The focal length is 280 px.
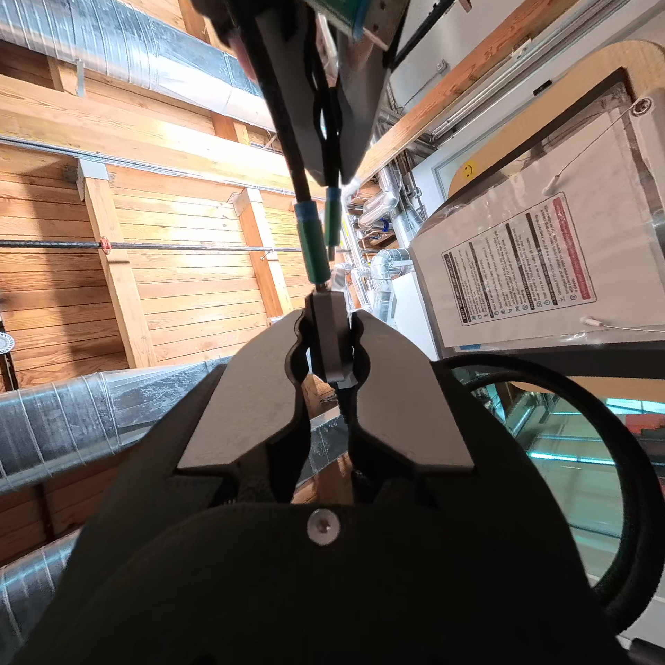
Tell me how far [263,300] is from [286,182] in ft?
4.041

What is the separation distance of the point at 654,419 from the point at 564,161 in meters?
5.179

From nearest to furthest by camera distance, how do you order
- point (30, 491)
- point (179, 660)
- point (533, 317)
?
point (179, 660) < point (533, 317) < point (30, 491)

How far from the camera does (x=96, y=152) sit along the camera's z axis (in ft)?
6.306

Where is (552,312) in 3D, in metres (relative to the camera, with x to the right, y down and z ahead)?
(0.271, -0.025, 0.345)

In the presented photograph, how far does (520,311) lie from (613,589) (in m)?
0.356

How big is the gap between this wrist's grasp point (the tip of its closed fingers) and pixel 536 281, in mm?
336

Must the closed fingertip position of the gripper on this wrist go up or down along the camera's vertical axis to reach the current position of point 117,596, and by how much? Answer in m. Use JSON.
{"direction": "down", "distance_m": 0.049}

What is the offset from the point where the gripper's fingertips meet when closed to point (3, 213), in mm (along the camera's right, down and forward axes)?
(-2167, -778, 1697)

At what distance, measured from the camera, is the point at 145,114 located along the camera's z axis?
8.477 feet

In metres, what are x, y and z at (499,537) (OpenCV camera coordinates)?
(0.031, 0.038, 0.052)

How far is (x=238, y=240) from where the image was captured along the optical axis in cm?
290.5

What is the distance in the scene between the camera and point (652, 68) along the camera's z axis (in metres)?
0.231

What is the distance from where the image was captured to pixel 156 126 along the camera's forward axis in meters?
2.033

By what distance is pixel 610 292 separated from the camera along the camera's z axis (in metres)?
0.290

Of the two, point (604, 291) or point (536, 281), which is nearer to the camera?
point (604, 291)

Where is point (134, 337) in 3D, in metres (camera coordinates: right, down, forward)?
(-1.345, 0.037, 1.900)

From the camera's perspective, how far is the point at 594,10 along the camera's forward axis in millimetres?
2895

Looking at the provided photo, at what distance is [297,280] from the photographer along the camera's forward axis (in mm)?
3289

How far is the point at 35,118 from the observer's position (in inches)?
63.67

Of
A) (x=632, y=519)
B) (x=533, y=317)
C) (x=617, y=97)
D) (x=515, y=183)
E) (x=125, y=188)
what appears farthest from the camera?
(x=125, y=188)

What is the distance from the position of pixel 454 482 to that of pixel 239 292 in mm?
2916

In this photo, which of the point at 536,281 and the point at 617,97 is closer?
the point at 617,97

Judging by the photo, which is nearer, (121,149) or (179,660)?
(179,660)

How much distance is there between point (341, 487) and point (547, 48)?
5.329 m

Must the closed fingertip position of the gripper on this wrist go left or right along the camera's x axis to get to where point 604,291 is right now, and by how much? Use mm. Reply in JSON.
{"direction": "right", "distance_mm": 288}

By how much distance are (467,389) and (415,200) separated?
4621 millimetres
